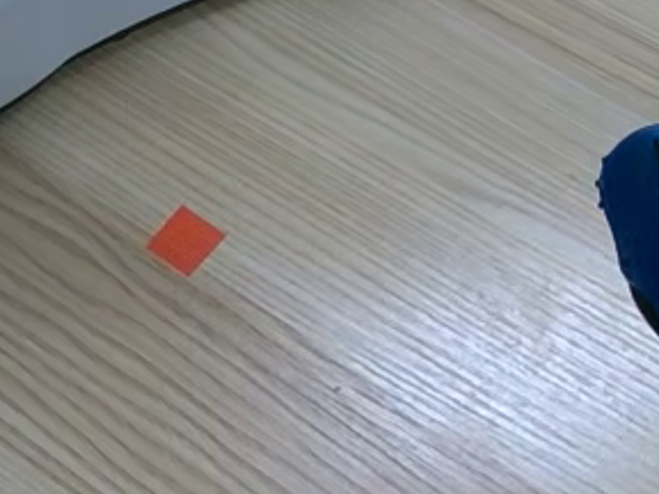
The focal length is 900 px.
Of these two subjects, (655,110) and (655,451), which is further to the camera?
(655,110)

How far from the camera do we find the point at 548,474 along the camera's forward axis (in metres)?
0.290

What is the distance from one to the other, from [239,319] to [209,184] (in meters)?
0.050

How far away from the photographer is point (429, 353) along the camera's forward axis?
0.301 m

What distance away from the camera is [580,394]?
302 millimetres

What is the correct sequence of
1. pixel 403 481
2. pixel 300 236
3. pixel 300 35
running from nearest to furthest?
pixel 403 481, pixel 300 236, pixel 300 35

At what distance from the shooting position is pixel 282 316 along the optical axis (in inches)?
11.79

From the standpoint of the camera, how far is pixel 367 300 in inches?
12.02

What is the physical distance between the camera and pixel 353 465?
28.4 cm

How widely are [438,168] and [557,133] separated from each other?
0.168ft

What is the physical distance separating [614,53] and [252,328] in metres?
0.189

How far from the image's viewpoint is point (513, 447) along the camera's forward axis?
0.957 ft

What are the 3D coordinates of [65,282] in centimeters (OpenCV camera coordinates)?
(-8.6, 1.1, 29.5)

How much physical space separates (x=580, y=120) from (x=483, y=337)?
0.100 meters

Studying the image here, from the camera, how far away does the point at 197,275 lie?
301 millimetres

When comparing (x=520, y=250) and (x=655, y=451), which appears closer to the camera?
(x=655, y=451)

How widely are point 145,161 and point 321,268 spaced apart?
0.240 feet

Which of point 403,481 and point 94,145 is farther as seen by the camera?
point 94,145

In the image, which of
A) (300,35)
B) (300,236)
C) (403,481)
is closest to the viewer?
(403,481)

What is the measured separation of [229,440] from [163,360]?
1.28 inches

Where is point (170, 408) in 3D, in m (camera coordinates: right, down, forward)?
(-0.049, 0.049, 0.283)

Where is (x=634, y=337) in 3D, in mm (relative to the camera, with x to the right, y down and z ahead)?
(104, 30, 312)

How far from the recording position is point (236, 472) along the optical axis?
10.95 inches
